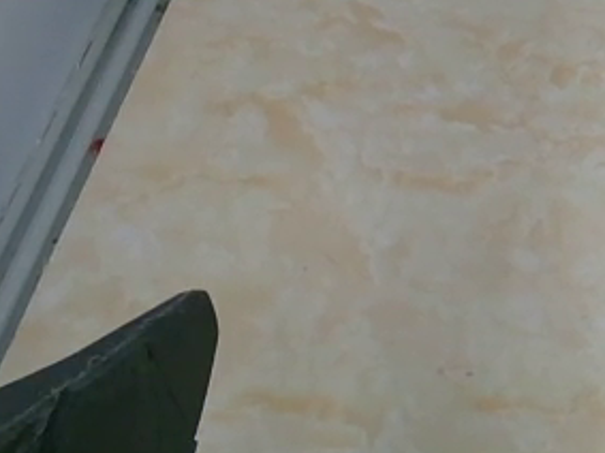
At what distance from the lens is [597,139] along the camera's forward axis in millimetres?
475

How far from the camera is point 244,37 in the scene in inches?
21.65

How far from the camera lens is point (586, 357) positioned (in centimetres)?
40.7

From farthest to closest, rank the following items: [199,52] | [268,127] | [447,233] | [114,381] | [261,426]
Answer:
[199,52] > [268,127] > [447,233] > [261,426] > [114,381]

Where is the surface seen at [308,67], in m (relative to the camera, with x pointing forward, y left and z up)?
(0.530, -0.005, 0.100)

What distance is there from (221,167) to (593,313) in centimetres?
22.6

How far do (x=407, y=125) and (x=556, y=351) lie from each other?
165 mm

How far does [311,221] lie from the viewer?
1.544ft

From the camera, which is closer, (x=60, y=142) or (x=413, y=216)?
(x=413, y=216)

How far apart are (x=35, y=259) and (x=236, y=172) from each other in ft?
0.40

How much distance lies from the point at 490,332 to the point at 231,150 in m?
0.19

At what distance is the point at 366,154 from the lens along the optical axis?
1.605 ft

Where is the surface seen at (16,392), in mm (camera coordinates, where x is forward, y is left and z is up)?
(108, 34, -20)

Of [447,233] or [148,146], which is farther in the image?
[148,146]

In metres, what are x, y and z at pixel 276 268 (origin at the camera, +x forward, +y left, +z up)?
(0.457, 0.012, -0.022)

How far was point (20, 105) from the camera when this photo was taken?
551mm

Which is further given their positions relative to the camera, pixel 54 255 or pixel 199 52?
pixel 199 52

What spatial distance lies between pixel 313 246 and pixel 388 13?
18.1 centimetres

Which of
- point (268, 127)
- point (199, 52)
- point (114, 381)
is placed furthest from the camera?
point (199, 52)

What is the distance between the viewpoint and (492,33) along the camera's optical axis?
527 mm

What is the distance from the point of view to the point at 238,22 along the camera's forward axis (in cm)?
55.8

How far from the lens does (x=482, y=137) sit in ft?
1.59

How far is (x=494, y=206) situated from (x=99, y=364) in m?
0.37
